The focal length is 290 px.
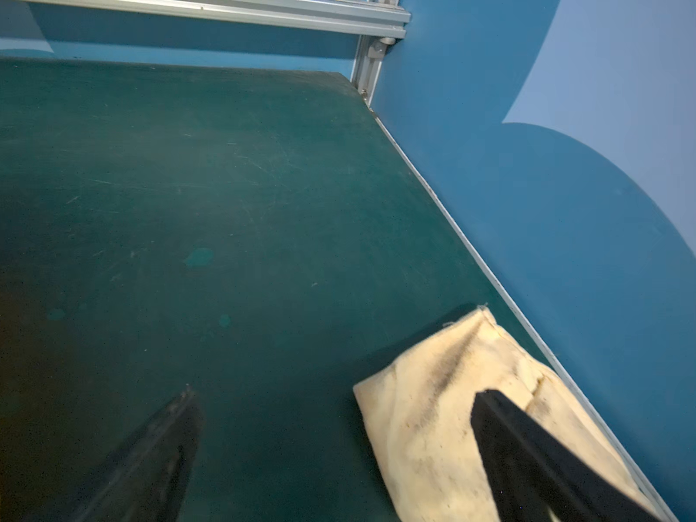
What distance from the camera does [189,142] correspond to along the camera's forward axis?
0.285 meters

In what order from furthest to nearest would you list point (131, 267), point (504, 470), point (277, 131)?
point (277, 131), point (131, 267), point (504, 470)

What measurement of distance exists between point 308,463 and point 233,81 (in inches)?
16.21

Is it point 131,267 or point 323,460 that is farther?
point 131,267

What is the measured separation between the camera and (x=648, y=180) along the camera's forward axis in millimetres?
212

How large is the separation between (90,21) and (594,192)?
0.547 m

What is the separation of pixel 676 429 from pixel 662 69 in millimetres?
226

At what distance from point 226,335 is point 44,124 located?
0.882ft

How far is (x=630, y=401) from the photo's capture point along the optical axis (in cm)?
23.5

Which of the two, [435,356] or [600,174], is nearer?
[435,356]

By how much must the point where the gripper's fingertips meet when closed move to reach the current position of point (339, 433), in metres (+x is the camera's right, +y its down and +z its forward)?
(-0.001, 0.047, 0.077)

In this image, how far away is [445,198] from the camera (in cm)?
37.7

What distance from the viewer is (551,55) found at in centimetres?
25.5

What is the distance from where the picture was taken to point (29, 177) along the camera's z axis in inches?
8.47

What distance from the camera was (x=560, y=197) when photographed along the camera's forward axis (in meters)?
0.260

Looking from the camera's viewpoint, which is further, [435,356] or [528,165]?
[528,165]

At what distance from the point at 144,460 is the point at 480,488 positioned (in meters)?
0.172

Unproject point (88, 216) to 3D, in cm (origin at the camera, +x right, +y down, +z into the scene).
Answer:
(-19.7, -3.2, 20.9)

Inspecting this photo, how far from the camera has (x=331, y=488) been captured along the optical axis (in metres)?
0.159

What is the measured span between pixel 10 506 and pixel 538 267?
369mm

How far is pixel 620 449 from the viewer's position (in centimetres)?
23.6

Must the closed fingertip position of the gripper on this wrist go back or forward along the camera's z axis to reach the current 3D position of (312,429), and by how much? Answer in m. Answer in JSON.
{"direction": "forward", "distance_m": 0.075}

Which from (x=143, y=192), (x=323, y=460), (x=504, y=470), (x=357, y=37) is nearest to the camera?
(x=504, y=470)

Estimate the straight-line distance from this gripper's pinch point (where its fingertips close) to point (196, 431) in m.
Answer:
0.047

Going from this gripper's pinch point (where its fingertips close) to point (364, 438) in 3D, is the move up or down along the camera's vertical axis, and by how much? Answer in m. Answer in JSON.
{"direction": "down", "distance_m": 0.051}

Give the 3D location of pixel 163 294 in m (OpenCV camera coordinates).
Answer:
(-0.125, 0.021, 0.192)

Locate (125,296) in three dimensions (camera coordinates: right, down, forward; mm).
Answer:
(-147, 21, 185)
